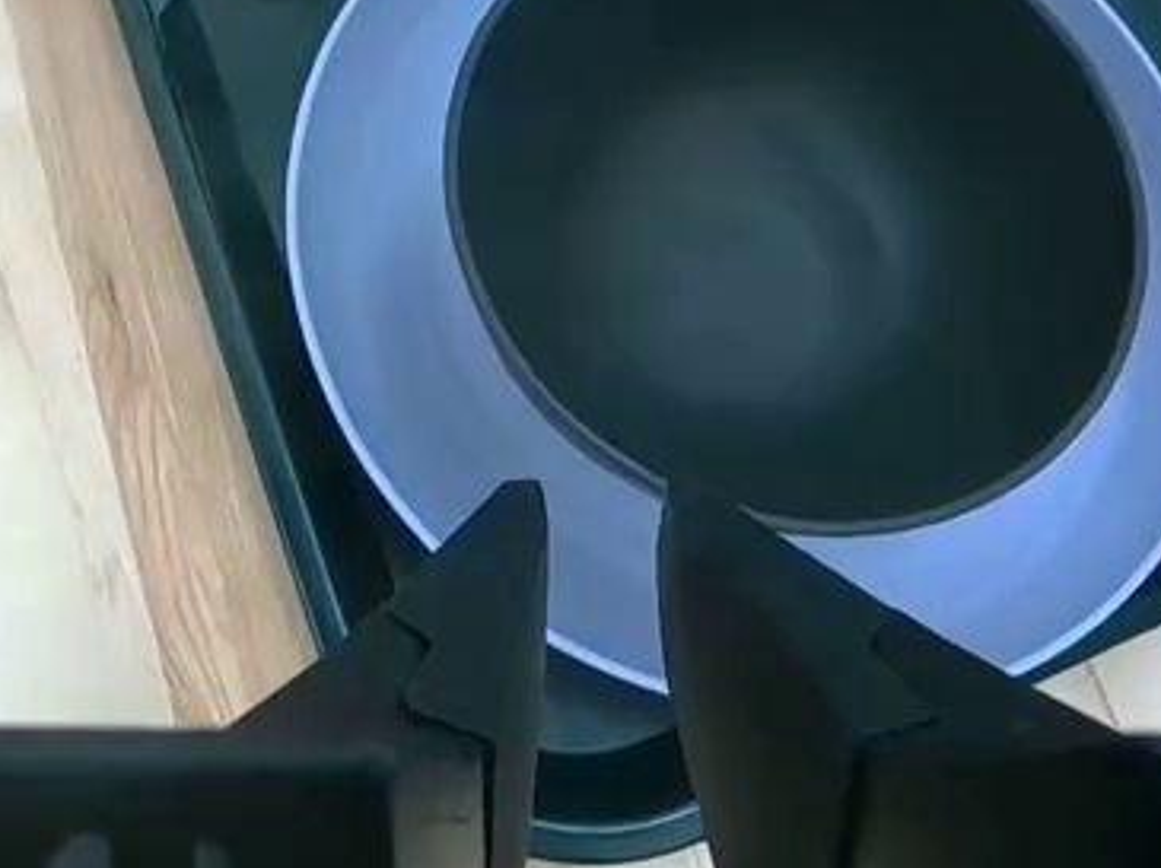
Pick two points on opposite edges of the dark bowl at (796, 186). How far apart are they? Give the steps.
Physical span ≈ 14.9 cm
Opposite edges: (455, 99), (1136, 311)
Span in pixels = √((1136 − 455)² + (311 − 99)²) = 713 px
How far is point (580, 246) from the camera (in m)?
0.264
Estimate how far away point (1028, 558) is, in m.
0.262
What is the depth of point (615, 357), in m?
0.262
